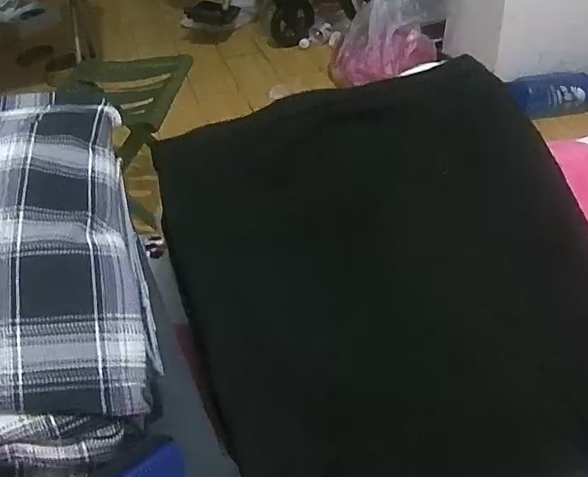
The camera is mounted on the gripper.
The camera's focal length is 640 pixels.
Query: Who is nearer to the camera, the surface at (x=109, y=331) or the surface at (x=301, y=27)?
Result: the surface at (x=109, y=331)
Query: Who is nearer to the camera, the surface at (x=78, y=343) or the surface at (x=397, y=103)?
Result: the surface at (x=78, y=343)
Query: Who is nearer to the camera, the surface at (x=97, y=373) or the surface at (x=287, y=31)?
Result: the surface at (x=97, y=373)
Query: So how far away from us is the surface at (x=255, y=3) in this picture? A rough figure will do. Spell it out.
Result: two hundred fourteen centimetres
